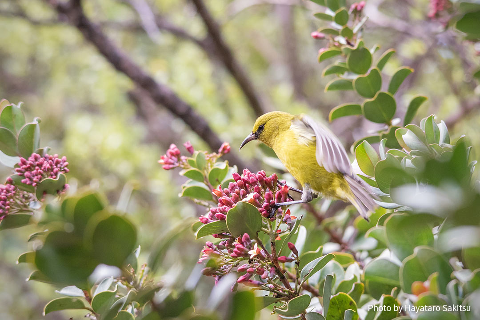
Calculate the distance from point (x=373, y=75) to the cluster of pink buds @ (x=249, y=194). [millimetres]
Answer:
133 millimetres
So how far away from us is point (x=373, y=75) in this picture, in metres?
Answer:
0.368 metres
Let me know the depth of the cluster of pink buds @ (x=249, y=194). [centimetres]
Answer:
30.5 centimetres
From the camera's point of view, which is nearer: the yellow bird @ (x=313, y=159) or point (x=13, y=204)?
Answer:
point (x=13, y=204)
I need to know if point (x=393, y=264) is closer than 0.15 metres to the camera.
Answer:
no
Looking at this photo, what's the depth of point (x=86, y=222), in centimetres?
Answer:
22.9 centimetres
